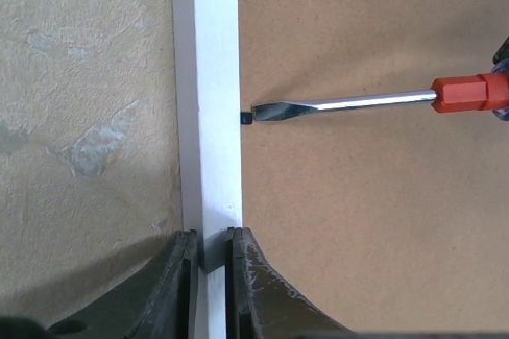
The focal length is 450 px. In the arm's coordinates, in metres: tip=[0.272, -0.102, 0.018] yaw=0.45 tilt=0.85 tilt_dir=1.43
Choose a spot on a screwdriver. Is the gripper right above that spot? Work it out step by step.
Screwdriver: pixel (499, 91)
Going straight down, the gripper lands at: (210, 236)
Error right in the image ≈ 0.085 m
Error up in the image ≈ 0.049 m
Image right, in the arm's axes = (cos(yaw), sin(yaw)) = (cos(0.45), sin(0.45)) = (0.900, 0.435)
Image up, in the arm's axes = (-sin(yaw), cos(yaw)) = (-0.435, 0.900)
Move = error right * image right + error up * image up = 0.085 * (0.900, 0.435) + 0.049 * (-0.435, 0.900) = (0.055, 0.081) m
Target = tip + move = (0.272, -0.102) + (0.055, 0.081) = (0.327, -0.021) m
Length of the move = sqrt(0.055^2 + 0.081^2) = 0.098 m
Lined up (within 0.02 m)? 0.098 >= 0.02, so no
